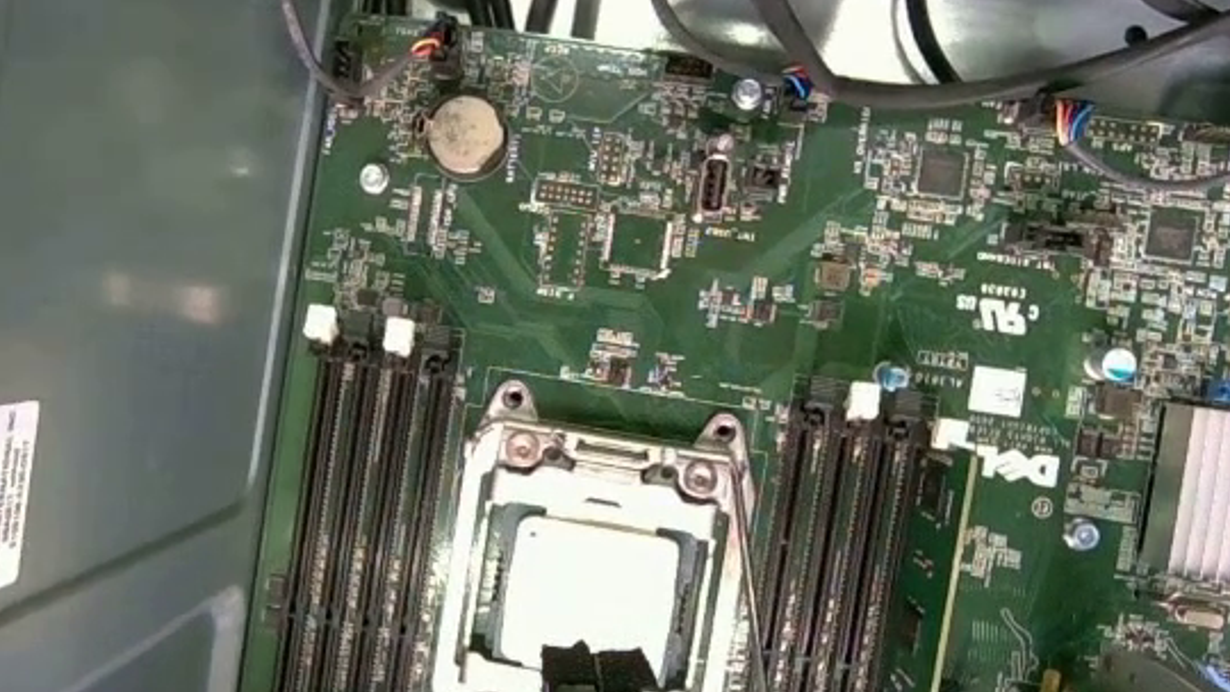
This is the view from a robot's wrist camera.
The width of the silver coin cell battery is 2.0 cm.
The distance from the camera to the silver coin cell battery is 23.4 cm.
